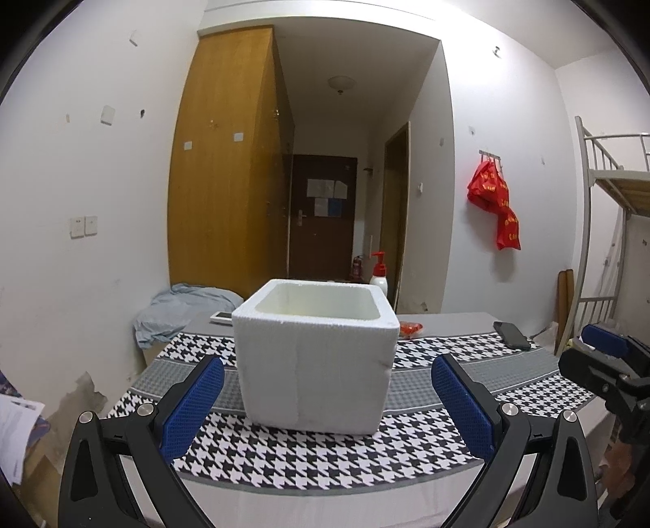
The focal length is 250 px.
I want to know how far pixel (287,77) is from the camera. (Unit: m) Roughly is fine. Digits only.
2.0

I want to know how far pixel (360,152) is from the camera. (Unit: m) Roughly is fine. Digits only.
3.7

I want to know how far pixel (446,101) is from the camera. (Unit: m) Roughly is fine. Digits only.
1.3

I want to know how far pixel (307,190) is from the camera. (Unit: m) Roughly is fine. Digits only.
3.8

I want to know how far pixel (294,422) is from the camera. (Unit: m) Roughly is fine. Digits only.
0.3

